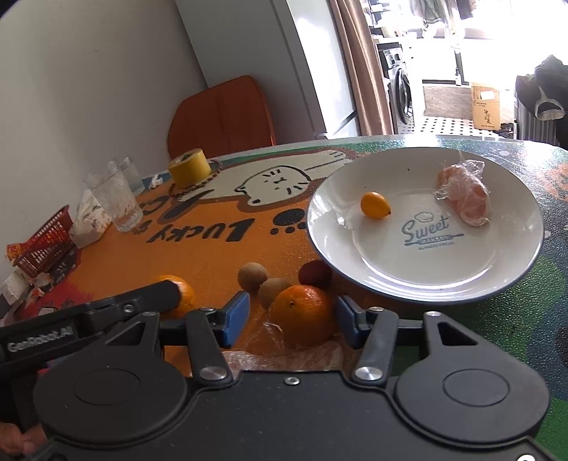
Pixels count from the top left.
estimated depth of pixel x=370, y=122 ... 1153 millimetres
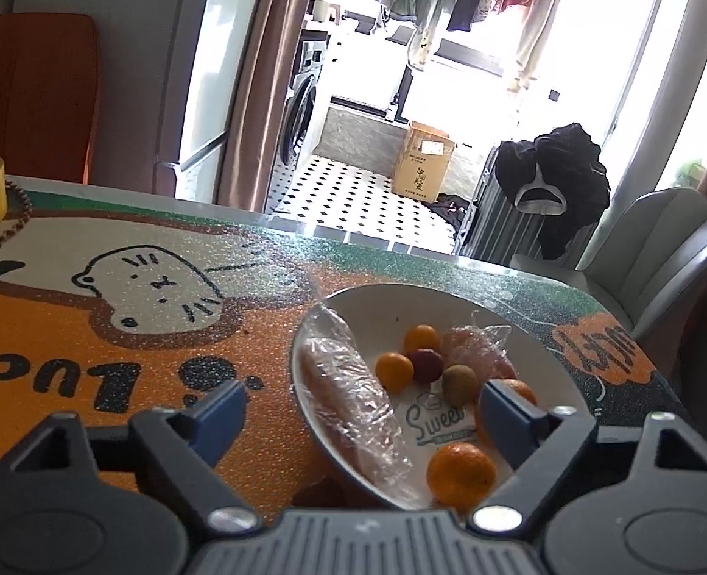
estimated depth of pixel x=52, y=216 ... 352 millimetres
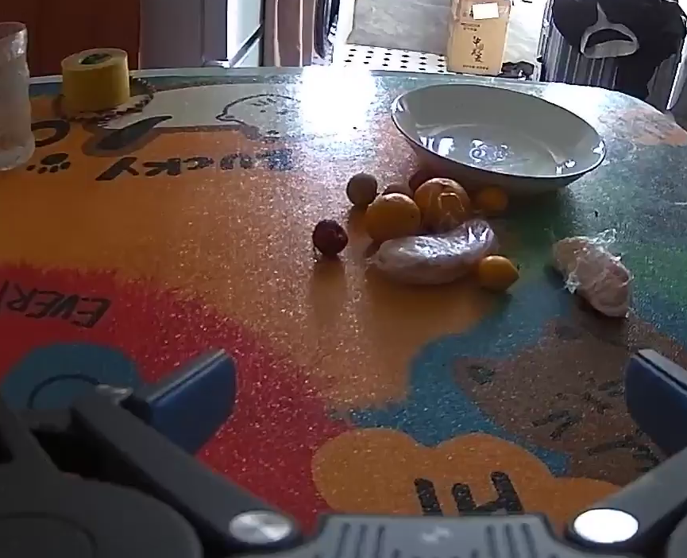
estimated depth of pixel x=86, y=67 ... 575 millimetres
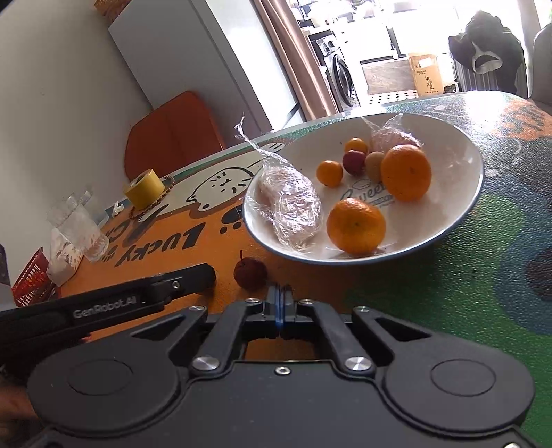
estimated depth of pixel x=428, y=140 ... 199 millimetres
